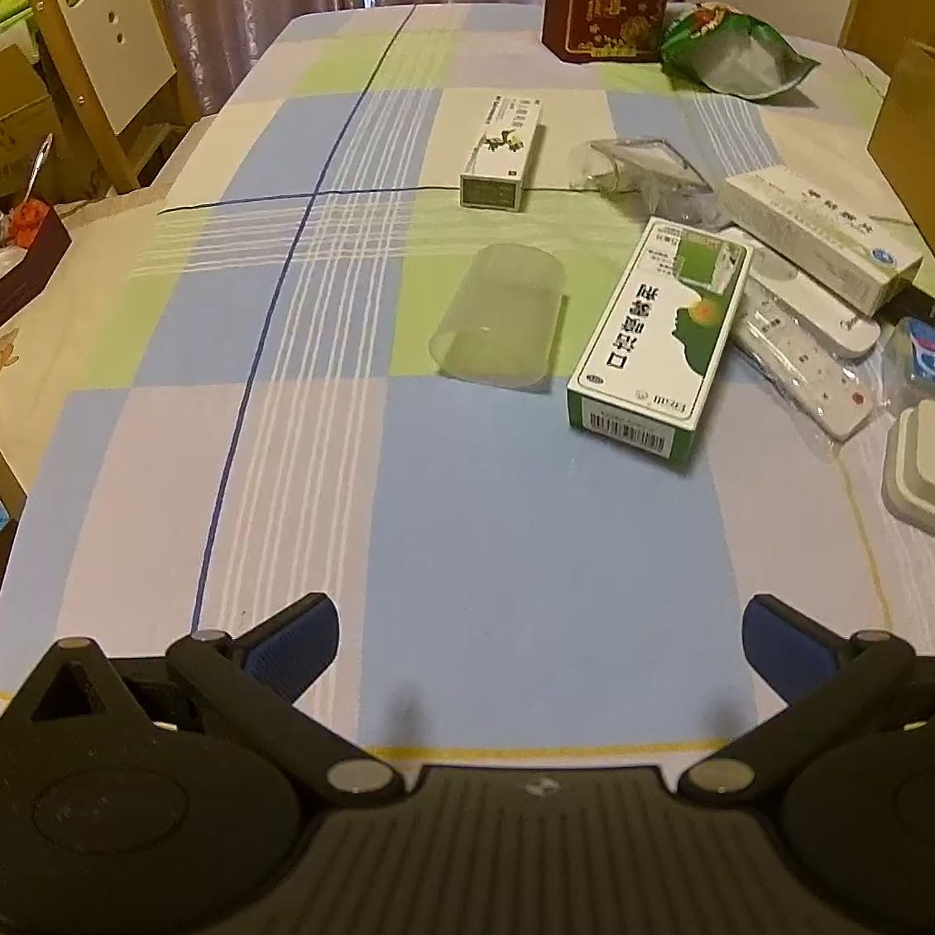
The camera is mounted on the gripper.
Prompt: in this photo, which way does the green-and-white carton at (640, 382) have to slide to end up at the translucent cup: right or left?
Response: left

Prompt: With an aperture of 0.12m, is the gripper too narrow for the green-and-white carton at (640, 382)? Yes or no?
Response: no

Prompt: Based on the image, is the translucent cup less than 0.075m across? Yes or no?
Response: yes

